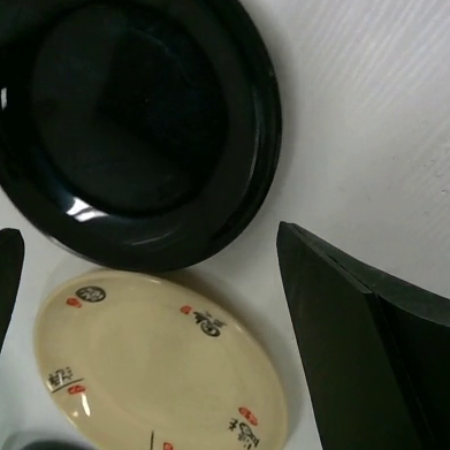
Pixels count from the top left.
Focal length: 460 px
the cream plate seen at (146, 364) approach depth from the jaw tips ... 0.5 centimetres
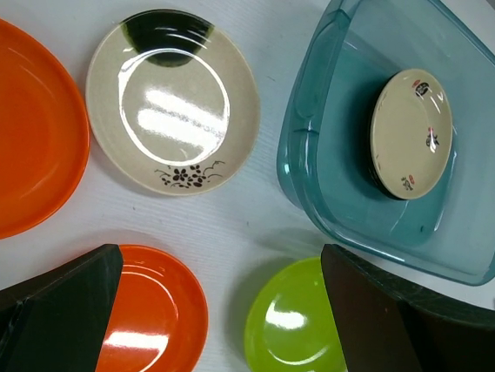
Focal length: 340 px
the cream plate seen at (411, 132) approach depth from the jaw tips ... 25.8 centimetres
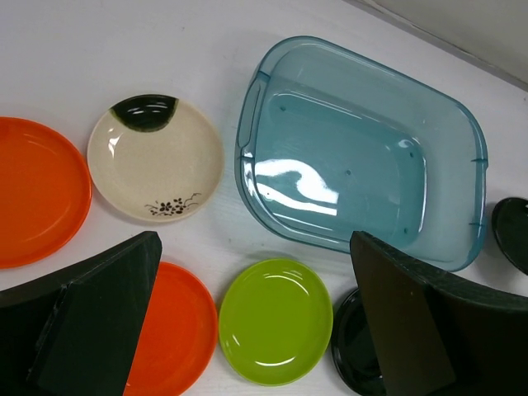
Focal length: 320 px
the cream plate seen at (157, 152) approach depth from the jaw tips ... 20.6 centimetres
